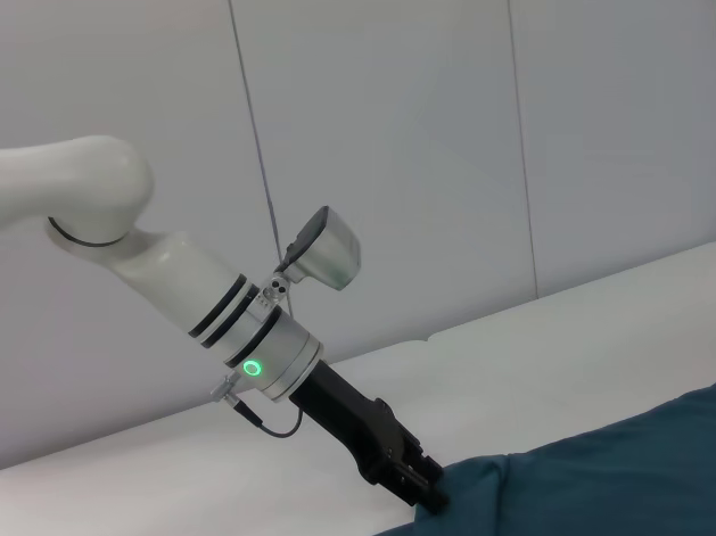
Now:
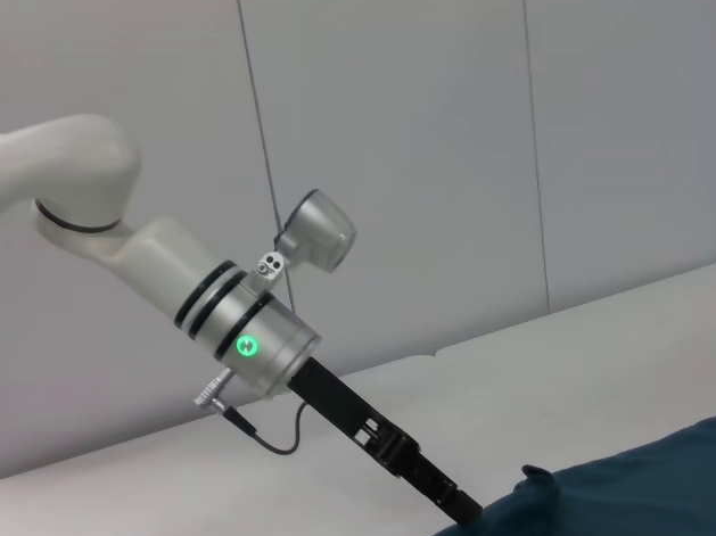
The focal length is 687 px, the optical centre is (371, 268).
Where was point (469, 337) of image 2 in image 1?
[460, 322]
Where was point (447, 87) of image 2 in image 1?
[433, 79]
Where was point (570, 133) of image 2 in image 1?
[553, 122]
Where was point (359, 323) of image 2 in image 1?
[353, 312]
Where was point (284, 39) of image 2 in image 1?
[273, 36]
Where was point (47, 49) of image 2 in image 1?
[43, 51]
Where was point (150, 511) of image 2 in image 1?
[158, 495]
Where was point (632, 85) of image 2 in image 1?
[612, 74]
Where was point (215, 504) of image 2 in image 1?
[221, 487]
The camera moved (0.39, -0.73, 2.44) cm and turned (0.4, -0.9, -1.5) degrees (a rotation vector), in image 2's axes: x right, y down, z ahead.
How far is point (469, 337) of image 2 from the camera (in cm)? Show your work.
In image 1: (460, 322)
Lens distortion: small
Without the rotation = (460, 322) rotated by (-0.4, 0.9, 1.5) degrees = (470, 329)
Disparity in y = 329 - 337 = -8 px, too small to triangulate
Depth: about 96.2 cm
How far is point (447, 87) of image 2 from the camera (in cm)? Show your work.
In image 1: (433, 79)
Lens distortion: small
Without the rotation = (433, 79) rotated by (-0.4, 0.9, 1.5) degrees = (449, 86)
Disparity in x = 449 - 447 = 2 px, too small to triangulate
Depth: about 84.8 cm
